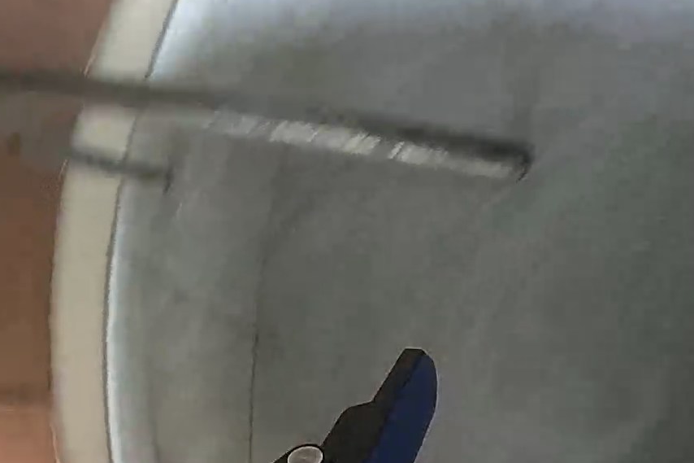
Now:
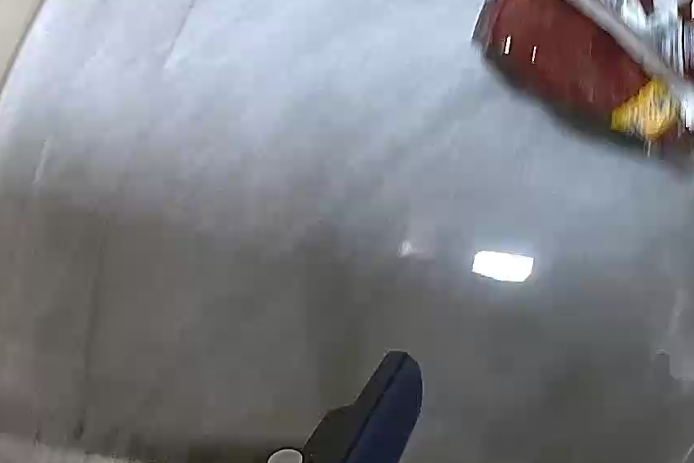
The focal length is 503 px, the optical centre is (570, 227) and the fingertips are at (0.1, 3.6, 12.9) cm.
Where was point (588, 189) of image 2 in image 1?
out of view
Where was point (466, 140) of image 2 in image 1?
out of view
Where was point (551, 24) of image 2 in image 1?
out of view
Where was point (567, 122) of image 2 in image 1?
out of view
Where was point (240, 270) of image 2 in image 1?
[443, 48]
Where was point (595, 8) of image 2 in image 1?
out of view
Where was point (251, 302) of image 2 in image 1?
[452, 66]
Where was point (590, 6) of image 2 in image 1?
out of view
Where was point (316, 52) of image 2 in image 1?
out of view
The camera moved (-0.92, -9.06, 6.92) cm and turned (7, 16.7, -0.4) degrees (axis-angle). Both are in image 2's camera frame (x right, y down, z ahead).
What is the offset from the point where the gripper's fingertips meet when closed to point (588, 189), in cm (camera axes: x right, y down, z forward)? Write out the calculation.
In image 1: out of view, so can't triangulate
Depth ~ 18.1 cm
Right of the camera = (x - centre x) * depth / focal length = (588 - 570) * 18.1 / 503 = 0.6 cm
Down from the camera = (y - centre y) * depth / focal length = (189 - 227) * 18.1 / 503 = -1.4 cm
Offset = (right, down, depth) - fingertips = (0.6, -1.4, 18.1) - (0.1, 3.6, 12.9) = (0.5, -5.0, 5.2) cm
Between the fingers? no
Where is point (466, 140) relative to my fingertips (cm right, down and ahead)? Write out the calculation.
In image 1: out of view, so can't triangulate
Depth ~ 18.6 cm
Right of the camera ~ -4.0 cm
Down from the camera ~ -3.3 cm
Offset = (right, down, depth) - fingertips = (-4.0, -3.3, 18.6) - (0.1, 3.6, 12.9) = (-4.1, -6.9, 5.7) cm
Between the fingers? no
